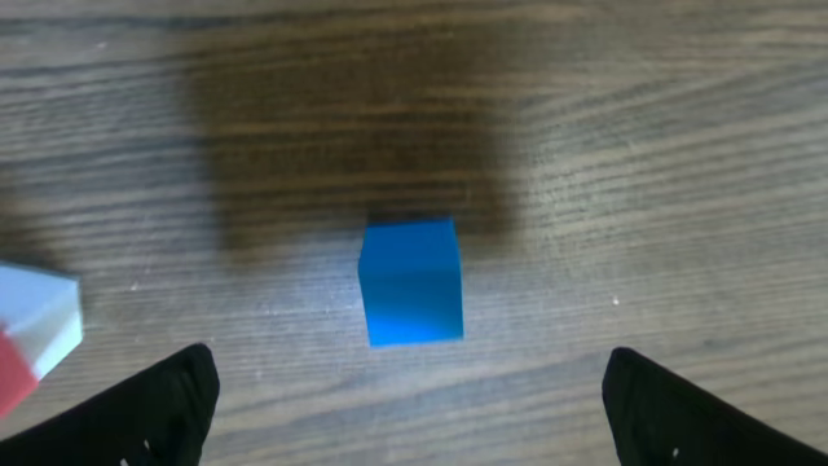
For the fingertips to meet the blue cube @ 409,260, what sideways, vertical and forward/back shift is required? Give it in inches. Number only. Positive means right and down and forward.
[-0.1, -0.7, 0.8]
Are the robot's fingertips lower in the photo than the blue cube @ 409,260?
yes
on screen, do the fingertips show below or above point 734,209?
below
